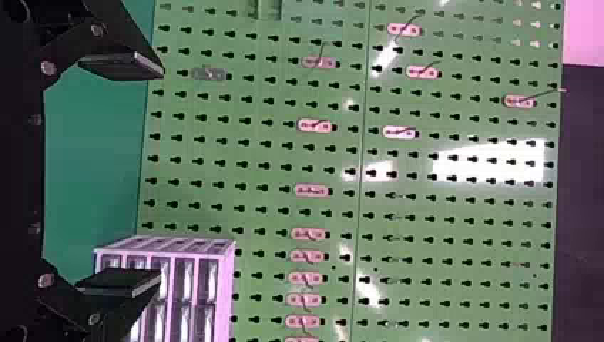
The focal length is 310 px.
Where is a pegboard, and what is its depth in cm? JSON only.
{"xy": [420, 161], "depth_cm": 71.7}
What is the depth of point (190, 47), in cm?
68.8
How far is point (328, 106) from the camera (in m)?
0.73
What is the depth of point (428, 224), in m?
0.71
